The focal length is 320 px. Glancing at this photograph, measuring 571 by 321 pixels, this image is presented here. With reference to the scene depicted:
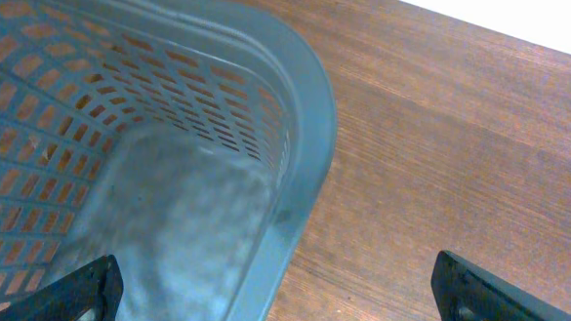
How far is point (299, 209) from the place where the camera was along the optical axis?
13.7 centimetres

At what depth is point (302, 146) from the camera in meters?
0.14

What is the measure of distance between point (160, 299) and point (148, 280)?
0.03 meters

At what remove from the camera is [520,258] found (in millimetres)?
393

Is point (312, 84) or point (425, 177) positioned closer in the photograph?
point (312, 84)

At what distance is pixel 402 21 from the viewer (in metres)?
0.47

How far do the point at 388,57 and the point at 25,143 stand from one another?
1.500 feet

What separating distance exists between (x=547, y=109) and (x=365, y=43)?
0.856 feet

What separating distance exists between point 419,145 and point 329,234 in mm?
171

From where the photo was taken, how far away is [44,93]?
0.967 ft

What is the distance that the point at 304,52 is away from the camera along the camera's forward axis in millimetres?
150

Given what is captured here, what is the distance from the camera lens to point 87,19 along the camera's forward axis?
0.630 feet

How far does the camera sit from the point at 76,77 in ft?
1.04

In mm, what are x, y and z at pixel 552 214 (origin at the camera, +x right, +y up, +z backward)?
(337, -68, -402)

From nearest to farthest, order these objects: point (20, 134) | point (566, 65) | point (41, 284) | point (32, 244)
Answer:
1. point (20, 134)
2. point (32, 244)
3. point (41, 284)
4. point (566, 65)

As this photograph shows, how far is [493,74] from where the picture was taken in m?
0.45

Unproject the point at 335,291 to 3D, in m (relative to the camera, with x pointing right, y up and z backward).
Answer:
(0.062, -0.164, -0.398)

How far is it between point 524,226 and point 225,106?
0.40 m

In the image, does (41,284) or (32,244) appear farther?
(41,284)

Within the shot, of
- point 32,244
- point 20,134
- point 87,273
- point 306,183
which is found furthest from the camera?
point 32,244

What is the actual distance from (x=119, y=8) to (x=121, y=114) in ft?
0.82

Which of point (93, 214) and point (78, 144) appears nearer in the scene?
point (78, 144)

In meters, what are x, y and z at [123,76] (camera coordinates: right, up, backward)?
(-0.157, 0.082, -0.303)
